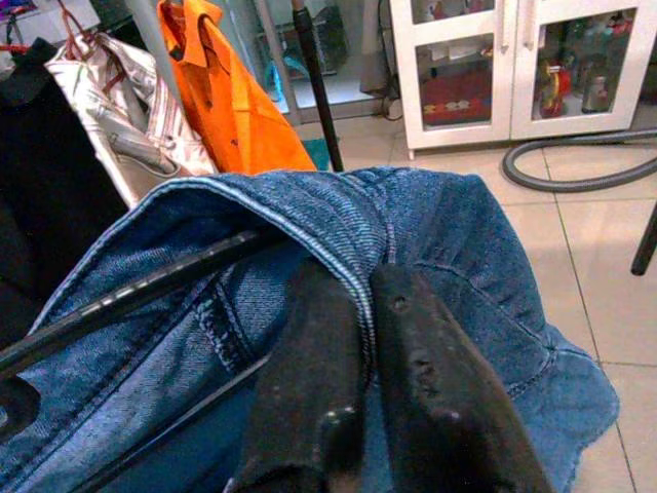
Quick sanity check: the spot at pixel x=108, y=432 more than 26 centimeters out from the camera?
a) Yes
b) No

b

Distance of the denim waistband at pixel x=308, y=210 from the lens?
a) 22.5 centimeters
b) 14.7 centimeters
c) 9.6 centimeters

c

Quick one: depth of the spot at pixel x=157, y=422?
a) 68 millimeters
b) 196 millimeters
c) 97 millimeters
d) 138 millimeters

d

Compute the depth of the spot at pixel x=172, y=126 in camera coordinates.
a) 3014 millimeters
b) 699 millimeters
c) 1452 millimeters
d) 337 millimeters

b

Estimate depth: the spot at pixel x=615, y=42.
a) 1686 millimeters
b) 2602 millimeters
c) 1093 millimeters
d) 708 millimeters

c

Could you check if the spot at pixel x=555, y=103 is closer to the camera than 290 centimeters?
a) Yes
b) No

a

